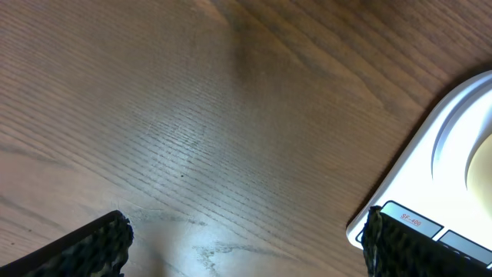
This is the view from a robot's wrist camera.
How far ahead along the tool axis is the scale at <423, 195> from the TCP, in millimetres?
Approx. 113 millimetres.
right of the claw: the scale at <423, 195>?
Yes.
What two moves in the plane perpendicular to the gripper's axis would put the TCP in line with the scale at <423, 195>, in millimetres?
Right 163 millimetres, then down 76 millimetres.
